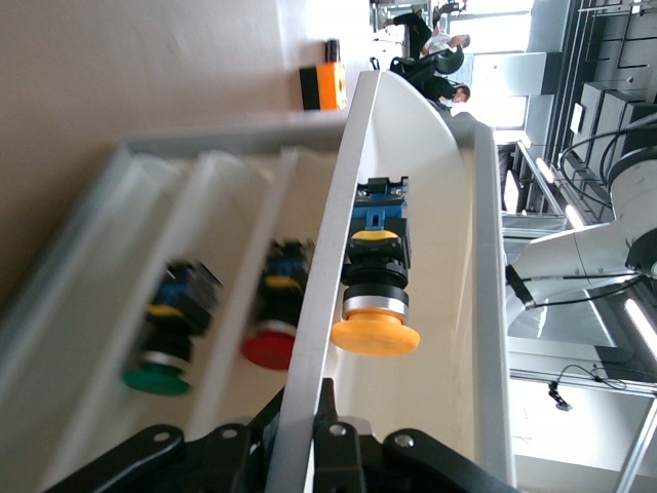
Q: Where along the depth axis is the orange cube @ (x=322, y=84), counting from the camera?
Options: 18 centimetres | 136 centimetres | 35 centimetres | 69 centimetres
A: 69 centimetres
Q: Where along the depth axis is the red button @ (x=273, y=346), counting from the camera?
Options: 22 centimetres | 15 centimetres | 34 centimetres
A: 22 centimetres
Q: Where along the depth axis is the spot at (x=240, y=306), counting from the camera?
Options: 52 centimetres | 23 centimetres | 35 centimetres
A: 23 centimetres
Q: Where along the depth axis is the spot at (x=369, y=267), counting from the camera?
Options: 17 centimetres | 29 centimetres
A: 17 centimetres
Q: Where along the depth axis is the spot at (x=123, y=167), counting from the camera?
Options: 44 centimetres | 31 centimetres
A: 31 centimetres
